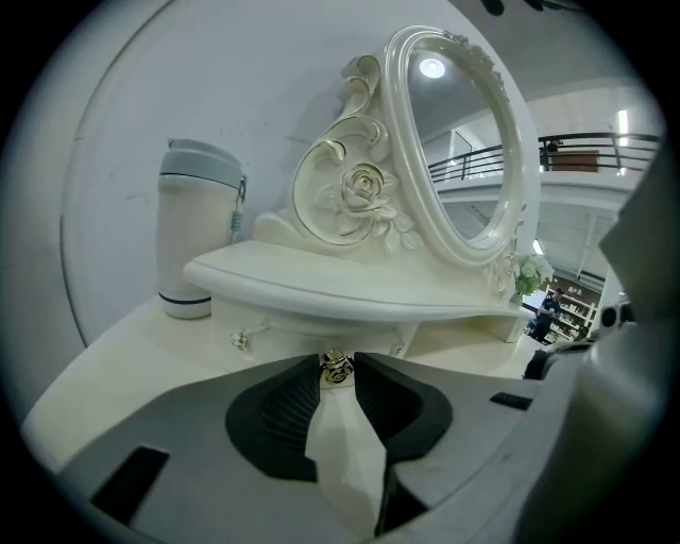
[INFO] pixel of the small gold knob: (338, 366)
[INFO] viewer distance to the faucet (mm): not in view
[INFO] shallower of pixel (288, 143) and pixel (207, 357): pixel (207, 357)
